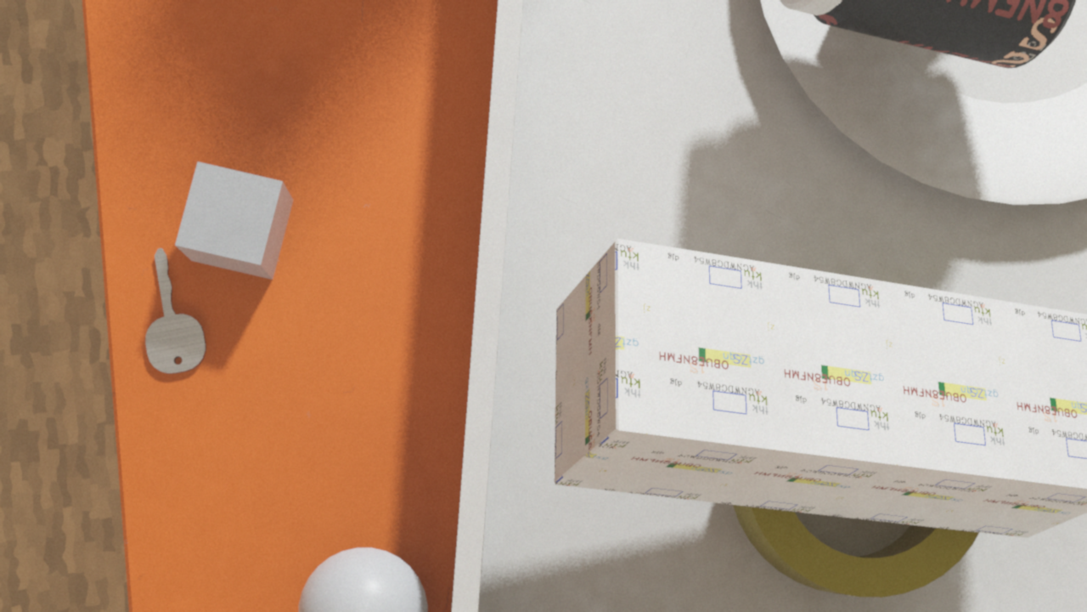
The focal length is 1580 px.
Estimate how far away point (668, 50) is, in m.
0.764
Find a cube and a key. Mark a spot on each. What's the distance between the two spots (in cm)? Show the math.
Cube: pixel (234, 220), depth ≈ 70.8 cm
Key: pixel (173, 331), depth ≈ 73.5 cm
Difference in the image plane ≈ 6.0 cm
Depth difference = 73.5 − 70.8 = 2.7 cm
Distance = √(difference in the image plane² + depth difference²) = √(6.0² + 2.7²) = 6.6 cm
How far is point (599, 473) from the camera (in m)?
0.602
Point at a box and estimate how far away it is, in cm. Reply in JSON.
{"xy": [819, 393], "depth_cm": 58.8}
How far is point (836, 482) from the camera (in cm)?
60.8
